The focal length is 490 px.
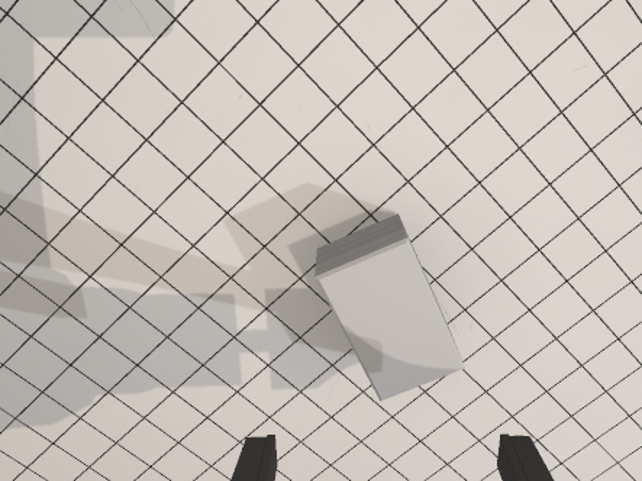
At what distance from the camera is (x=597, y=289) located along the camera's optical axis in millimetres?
181

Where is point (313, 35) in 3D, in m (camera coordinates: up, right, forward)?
(0.065, -0.002, 0.150)

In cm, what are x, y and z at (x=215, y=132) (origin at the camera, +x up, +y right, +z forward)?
(3.6, -3.5, 16.3)

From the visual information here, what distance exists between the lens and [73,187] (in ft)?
0.562

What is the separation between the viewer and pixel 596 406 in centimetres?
20.1

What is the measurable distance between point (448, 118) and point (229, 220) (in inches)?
3.29

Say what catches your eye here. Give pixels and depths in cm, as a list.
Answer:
- block (387, 307): 15.7 cm

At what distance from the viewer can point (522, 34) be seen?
0.147 meters

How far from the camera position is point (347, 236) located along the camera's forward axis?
6.81 inches

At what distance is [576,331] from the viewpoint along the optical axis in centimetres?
18.8

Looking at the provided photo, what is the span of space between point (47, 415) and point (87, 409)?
16mm

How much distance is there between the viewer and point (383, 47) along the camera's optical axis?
5.92 inches

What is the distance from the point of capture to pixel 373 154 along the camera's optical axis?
16.4 centimetres
